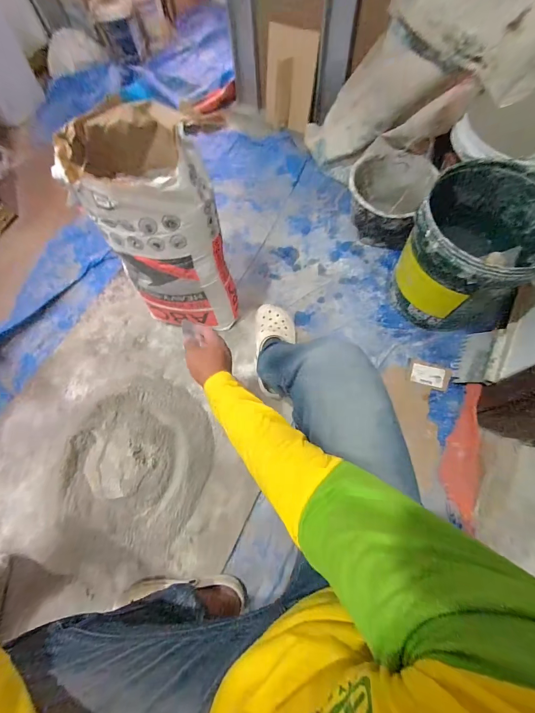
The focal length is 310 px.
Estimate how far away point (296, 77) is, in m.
1.126
